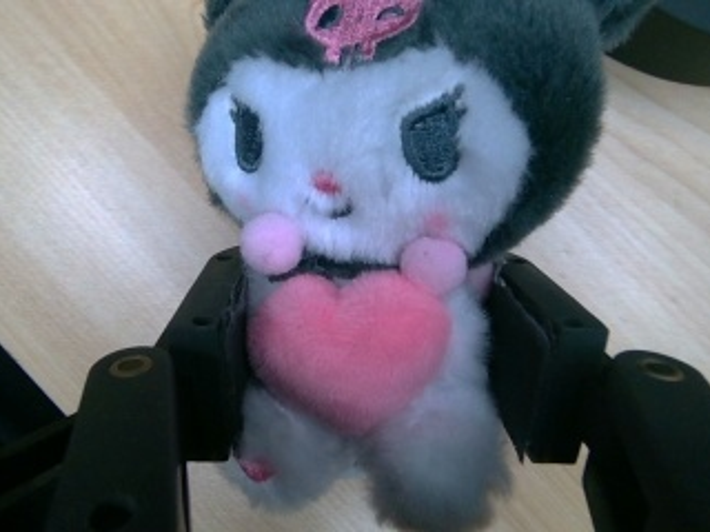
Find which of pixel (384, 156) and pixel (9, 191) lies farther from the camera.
pixel (9, 191)
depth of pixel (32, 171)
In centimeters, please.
17.2
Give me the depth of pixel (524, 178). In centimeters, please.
6.8
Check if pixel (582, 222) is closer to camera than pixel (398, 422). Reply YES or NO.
NO
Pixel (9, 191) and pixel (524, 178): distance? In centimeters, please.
18.5
